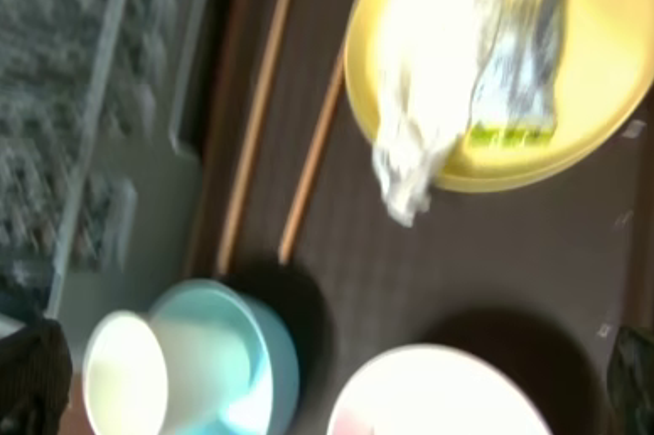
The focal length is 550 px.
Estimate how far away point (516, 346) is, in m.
0.292
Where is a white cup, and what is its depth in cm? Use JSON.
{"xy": [166, 366], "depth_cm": 30.1}
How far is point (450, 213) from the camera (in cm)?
32.4
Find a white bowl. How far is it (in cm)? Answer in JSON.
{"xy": [432, 415], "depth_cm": 29.2}
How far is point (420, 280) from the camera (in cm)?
32.7
